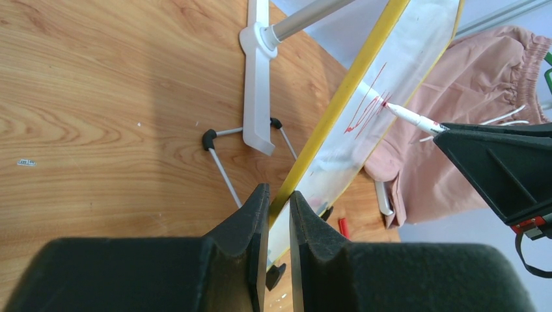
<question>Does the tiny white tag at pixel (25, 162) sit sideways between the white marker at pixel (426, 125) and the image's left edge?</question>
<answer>Yes</answer>
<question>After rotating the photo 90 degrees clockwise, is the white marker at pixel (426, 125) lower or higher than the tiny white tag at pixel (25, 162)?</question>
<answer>Lower</answer>
